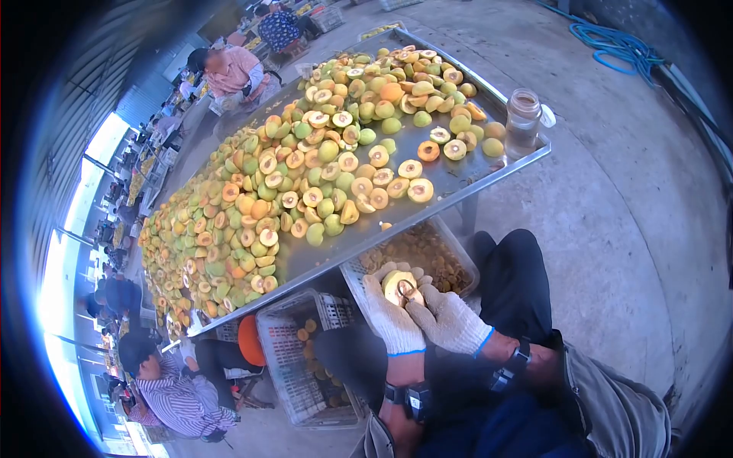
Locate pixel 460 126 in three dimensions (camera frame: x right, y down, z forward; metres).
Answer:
(0.207, -0.313, 0.597)

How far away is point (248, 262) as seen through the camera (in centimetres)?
68.8

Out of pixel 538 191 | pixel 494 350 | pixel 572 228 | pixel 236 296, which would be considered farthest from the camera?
pixel 538 191

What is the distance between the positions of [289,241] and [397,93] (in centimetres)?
61.5

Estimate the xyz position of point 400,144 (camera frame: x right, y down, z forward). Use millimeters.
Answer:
(41, -297, 723)

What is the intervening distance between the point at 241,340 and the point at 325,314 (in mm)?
601

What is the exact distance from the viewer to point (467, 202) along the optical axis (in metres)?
1.014

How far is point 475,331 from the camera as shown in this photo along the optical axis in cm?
31.8

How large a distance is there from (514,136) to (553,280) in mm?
657

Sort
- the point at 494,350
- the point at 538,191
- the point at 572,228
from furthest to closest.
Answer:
the point at 538,191, the point at 572,228, the point at 494,350

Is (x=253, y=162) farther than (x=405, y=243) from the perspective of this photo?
No

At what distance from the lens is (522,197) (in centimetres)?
95.2

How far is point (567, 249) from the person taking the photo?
81.3 cm

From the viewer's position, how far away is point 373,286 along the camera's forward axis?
35.8cm

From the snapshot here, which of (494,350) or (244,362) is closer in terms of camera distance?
(494,350)

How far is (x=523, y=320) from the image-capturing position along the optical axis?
39.1 cm

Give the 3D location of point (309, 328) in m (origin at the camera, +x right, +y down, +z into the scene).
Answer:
(-0.372, 0.437, 1.015)

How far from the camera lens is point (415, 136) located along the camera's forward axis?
710 mm

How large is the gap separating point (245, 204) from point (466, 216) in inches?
34.34

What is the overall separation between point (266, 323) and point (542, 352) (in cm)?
100.0

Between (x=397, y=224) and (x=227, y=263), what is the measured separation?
613 mm

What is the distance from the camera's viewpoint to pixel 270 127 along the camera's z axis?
64.8cm
